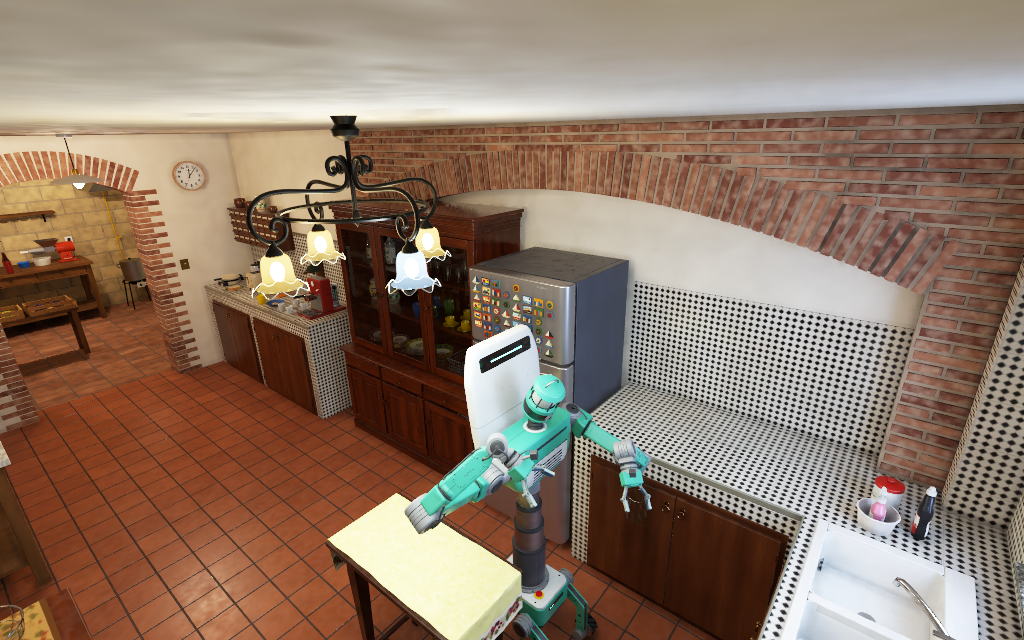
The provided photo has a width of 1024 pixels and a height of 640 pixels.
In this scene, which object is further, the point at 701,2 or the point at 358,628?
the point at 358,628

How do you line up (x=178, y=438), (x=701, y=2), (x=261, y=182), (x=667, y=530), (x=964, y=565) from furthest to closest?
(x=261, y=182), (x=178, y=438), (x=667, y=530), (x=964, y=565), (x=701, y=2)

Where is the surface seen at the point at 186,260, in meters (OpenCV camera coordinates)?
(-3.510, -0.642, 5.384)

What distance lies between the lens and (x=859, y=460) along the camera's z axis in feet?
7.988

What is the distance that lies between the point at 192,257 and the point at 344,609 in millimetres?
4336

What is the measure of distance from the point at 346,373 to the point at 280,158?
2.221m

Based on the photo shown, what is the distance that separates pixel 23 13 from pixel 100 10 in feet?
0.134

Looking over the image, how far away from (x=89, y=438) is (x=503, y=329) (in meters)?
4.126

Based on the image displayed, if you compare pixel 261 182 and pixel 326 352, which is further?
pixel 261 182

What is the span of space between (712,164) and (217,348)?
567.8 cm

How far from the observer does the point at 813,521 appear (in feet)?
6.772

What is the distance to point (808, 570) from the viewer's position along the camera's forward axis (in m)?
1.822

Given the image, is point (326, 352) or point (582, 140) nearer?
point (582, 140)

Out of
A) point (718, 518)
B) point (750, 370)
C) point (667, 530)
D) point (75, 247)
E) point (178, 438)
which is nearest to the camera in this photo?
point (718, 518)

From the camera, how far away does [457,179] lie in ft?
11.490

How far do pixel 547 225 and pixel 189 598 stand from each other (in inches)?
121.03

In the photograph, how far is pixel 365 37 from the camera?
1.083 feet

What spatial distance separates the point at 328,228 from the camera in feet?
15.510

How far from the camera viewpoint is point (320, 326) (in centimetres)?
440.5

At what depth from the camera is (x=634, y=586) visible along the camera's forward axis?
2.790 m

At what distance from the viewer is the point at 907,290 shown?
7.217ft

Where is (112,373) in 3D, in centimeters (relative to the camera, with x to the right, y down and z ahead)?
(-451.5, 60.5, 564.2)

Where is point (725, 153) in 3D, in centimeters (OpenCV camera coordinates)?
(101.7, -79.3, 237.7)
